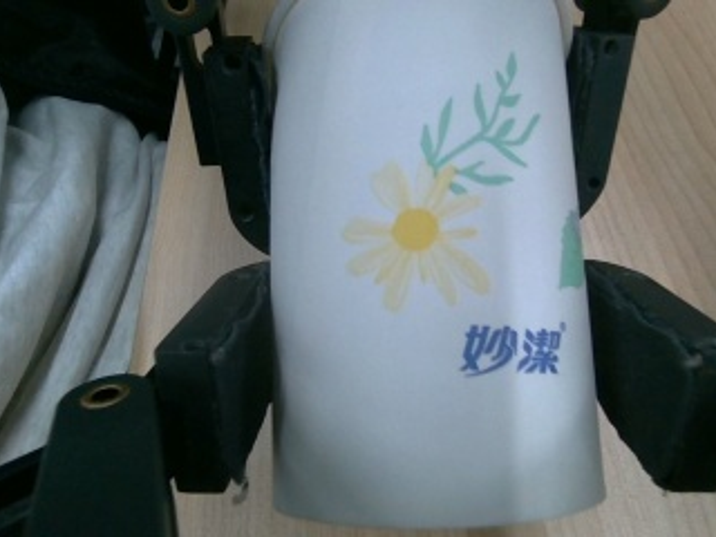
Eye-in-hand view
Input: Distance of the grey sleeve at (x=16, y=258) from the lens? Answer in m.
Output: 0.174 m.
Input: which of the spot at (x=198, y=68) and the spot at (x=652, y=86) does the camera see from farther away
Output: The spot at (x=652, y=86).
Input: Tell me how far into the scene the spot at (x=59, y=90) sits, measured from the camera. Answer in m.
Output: 0.261 m.
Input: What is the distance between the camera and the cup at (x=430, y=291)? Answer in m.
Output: 0.066 m.
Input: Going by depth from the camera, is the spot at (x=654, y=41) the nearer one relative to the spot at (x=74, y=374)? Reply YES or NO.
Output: NO.
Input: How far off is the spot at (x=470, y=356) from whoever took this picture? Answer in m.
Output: 0.065 m.
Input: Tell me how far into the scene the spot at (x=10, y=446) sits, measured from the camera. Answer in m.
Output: 0.165 m.
